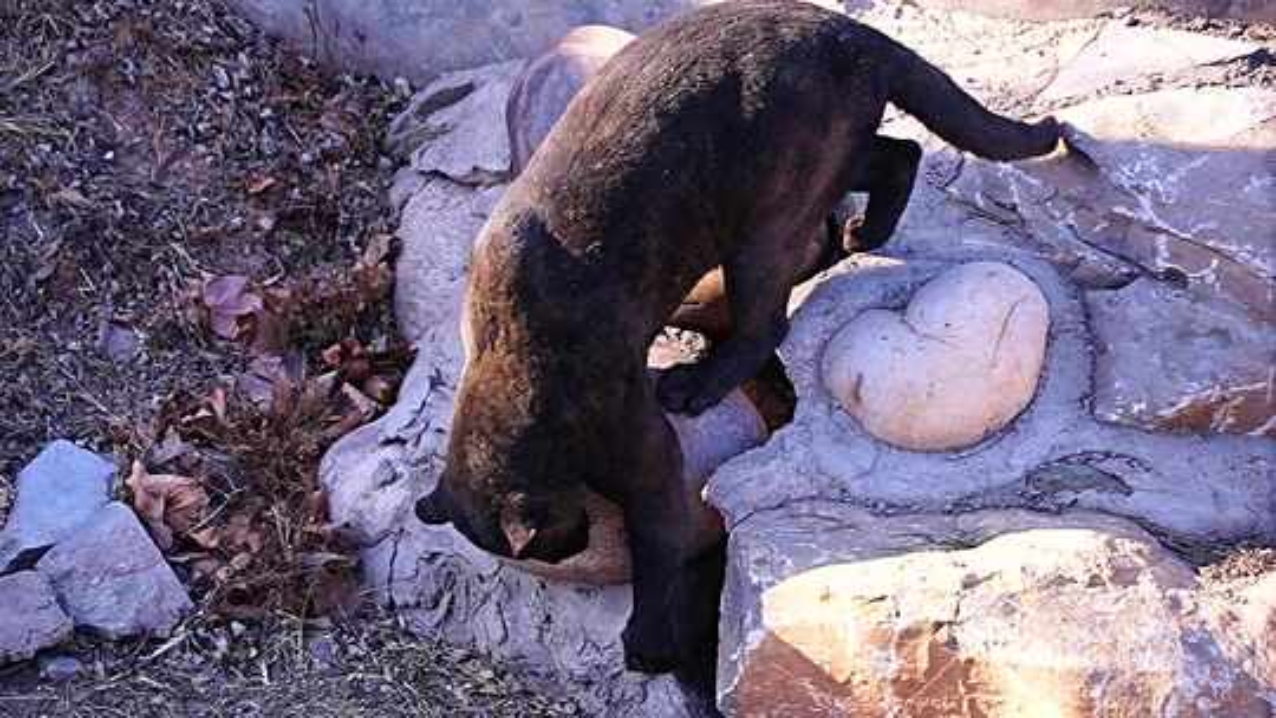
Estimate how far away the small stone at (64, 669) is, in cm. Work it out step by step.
Opposite edges: (39, 670), (84, 667)
True size ≈ 10.9 cm
Apparent size = √((84 − 39)² + (670 − 667)²) = 45 px
Focal length ≈ 1880 px
Depth = focal length × true size / apparent size = 1880 × 10.9 / 45 = 455.4 cm
